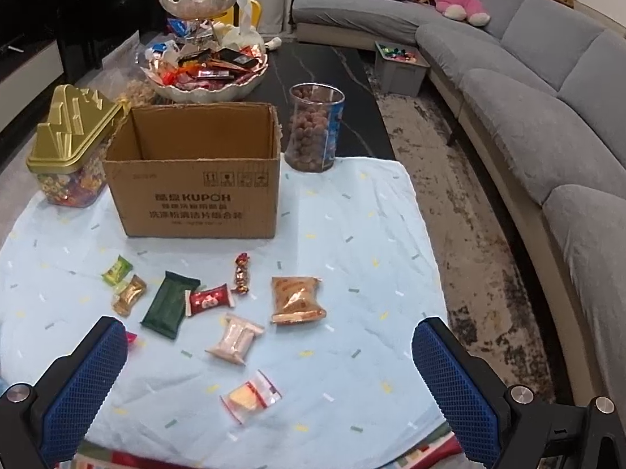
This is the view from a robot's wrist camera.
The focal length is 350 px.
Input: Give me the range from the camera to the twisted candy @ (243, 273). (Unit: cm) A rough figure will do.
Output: 46 centimetres
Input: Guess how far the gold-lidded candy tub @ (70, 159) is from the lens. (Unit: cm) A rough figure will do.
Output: 50 centimetres
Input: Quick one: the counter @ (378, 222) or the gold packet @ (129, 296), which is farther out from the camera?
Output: the counter
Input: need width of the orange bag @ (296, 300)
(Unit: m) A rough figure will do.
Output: 0.06 metres
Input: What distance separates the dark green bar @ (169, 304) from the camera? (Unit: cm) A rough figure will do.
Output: 43 centimetres
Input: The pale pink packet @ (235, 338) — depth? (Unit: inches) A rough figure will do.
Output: 15 inches
